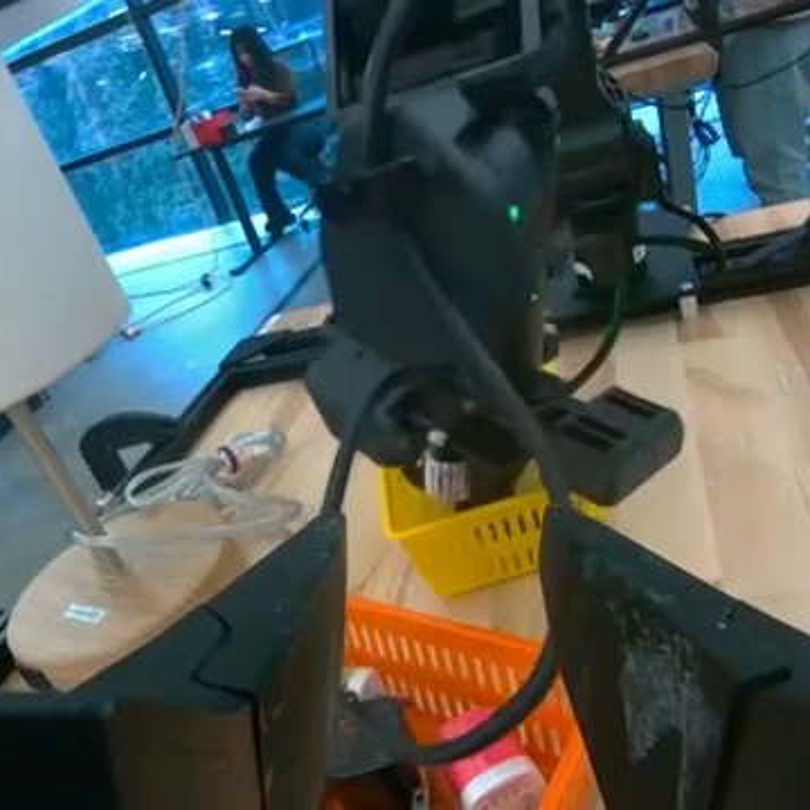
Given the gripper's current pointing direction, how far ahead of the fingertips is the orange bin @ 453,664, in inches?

about 5.6 in

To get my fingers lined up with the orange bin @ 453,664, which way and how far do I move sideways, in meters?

0.016 m to the right

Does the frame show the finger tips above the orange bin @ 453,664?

yes

